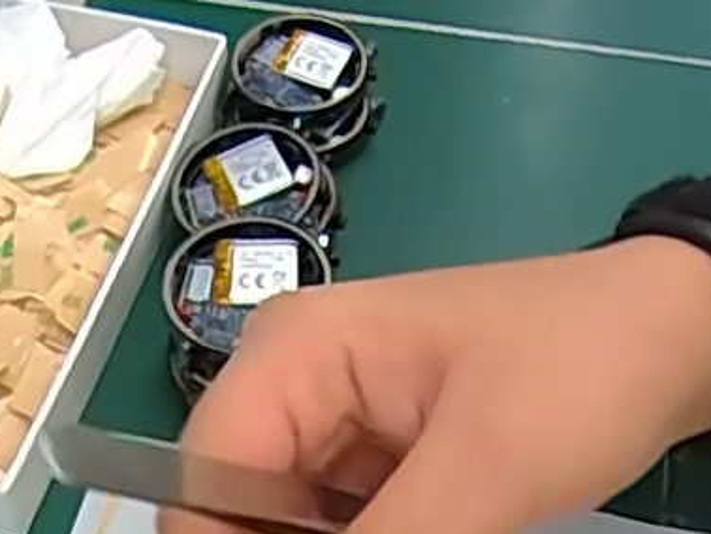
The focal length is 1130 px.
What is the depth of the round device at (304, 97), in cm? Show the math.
Endpoints: (232, 51), (383, 116)
Actual span ≈ 5.6 cm
Apparent span = √((383 - 232)² + (116 - 51)²) = 164 px
Depth = focal length × actual span / apparent span = 1130 × 5.6 / 164 = 38.6 cm
